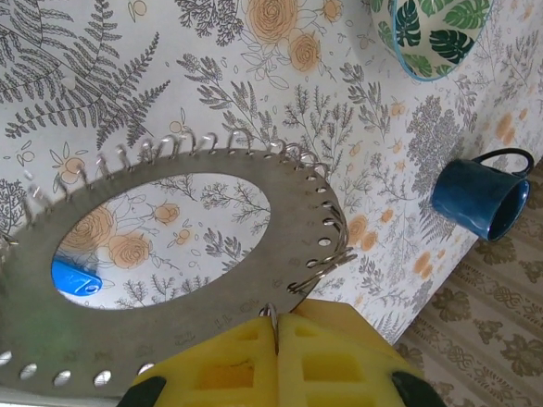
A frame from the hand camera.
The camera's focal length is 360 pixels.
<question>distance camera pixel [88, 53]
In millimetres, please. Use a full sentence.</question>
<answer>The z-distance from the camera to pixel [88, 53] is 196 mm.</answer>
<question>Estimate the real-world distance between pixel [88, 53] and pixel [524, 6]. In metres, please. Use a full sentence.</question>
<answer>The 3D distance between pixel [88, 53] and pixel [524, 6] comes to 0.486 m.</answer>
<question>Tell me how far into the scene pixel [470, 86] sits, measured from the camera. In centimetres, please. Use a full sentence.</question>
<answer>The distance between the lens and pixel [470, 86] is 43.2 cm.</answer>
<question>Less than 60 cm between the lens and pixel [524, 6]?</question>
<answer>yes</answer>
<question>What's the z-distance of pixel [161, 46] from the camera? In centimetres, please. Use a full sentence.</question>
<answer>In camera coordinates, pixel [161, 46] has a depth of 21.6 cm.</answer>
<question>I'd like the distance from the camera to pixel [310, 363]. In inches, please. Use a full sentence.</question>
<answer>Pixel [310, 363] lies at roughly 2.9 in from the camera.</answer>
